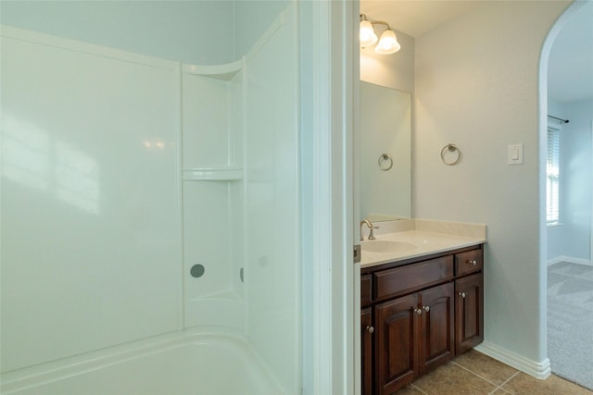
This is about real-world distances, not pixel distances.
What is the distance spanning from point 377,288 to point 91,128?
1.68 metres

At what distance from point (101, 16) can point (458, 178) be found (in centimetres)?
246

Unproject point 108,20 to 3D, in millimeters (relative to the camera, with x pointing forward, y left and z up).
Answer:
(1392, 1010, 952)

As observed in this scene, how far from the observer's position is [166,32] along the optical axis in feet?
5.02

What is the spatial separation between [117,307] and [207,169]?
0.91m

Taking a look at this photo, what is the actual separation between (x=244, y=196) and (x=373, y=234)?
107cm

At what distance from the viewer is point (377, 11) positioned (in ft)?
6.06

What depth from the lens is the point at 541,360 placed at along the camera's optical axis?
5.12 feet

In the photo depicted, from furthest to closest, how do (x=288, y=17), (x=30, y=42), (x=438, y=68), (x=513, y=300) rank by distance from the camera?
(x=438, y=68) > (x=513, y=300) > (x=30, y=42) > (x=288, y=17)

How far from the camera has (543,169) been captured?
155 cm

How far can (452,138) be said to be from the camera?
1968mm

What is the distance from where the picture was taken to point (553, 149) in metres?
3.73

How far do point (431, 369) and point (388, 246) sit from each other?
2.41 ft

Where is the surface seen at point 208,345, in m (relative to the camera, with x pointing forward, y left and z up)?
(1.50, 0.51, -0.86)

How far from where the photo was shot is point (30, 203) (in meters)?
1.24

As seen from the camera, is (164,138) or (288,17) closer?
(288,17)

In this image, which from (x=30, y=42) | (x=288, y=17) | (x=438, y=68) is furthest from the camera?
(x=438, y=68)

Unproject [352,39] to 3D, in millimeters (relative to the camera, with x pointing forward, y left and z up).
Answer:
(831, -180, 509)

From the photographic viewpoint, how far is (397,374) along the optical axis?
136cm

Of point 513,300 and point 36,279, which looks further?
point 513,300

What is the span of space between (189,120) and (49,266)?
1042 millimetres

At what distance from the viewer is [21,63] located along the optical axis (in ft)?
4.00

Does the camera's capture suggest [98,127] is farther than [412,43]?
No
